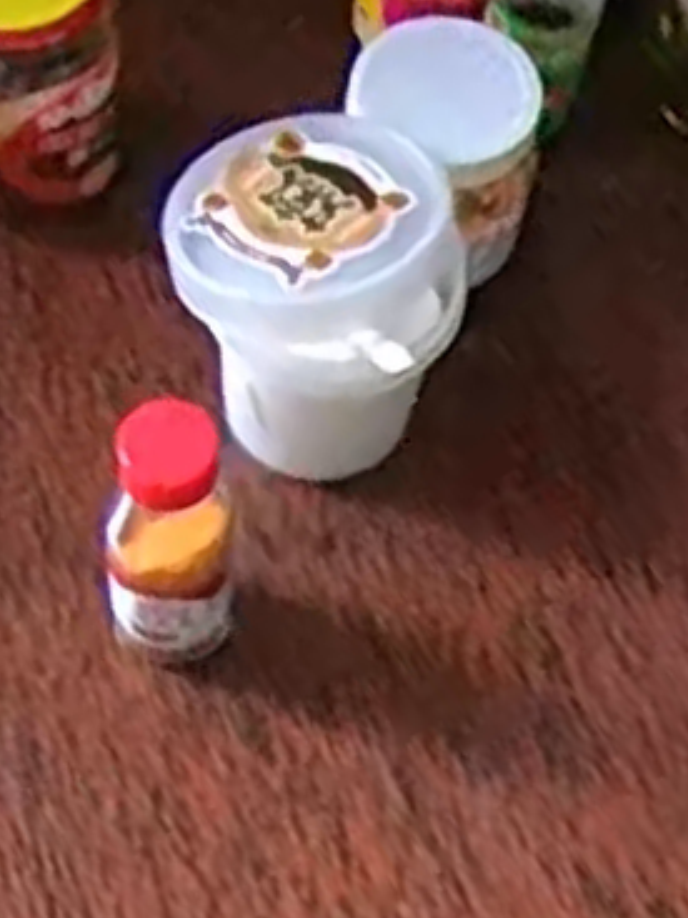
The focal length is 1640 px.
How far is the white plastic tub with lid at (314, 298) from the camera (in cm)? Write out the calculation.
Edges: (318, 112), (318, 484)
Actual size ≈ 14.4 cm
Size in the image = 484 - 112 = 372 px
Distance = focal length * actual size / size in the image = 1640 * 14.4 / 372 = 63.5 cm
